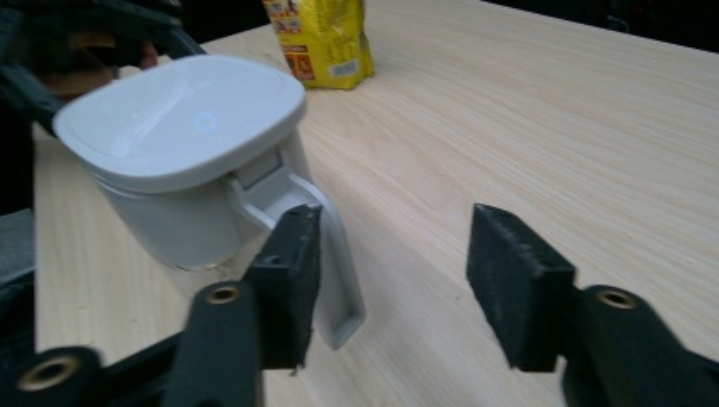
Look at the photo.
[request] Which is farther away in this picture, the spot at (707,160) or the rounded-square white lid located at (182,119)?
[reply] the spot at (707,160)
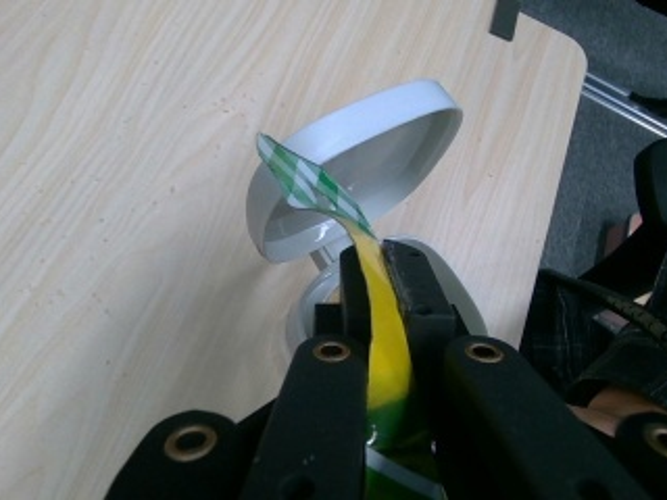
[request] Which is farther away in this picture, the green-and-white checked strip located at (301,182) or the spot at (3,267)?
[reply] the spot at (3,267)
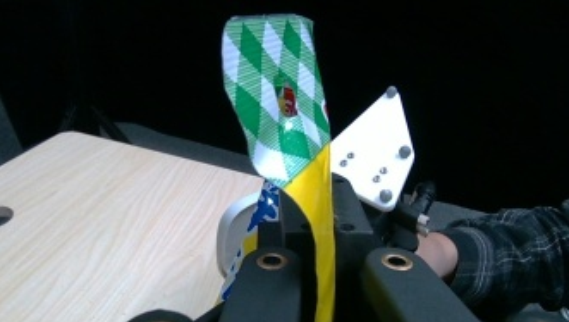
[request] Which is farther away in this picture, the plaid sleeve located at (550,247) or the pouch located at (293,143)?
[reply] the plaid sleeve
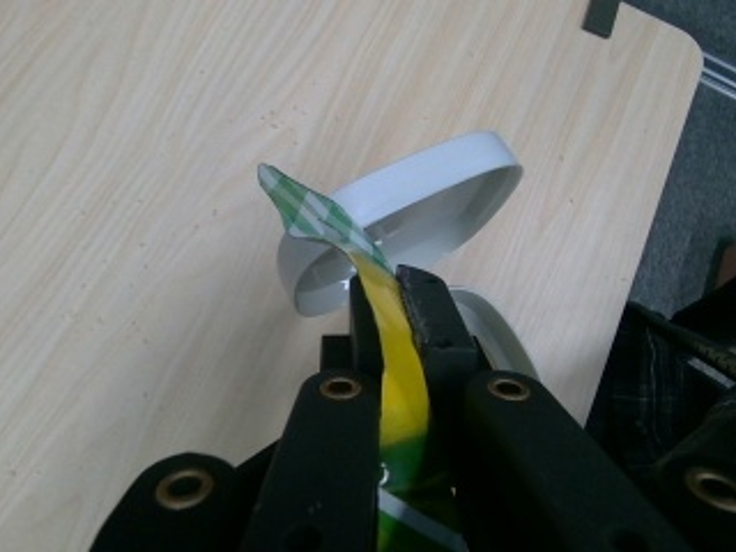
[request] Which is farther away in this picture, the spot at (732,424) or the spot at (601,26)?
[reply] the spot at (601,26)
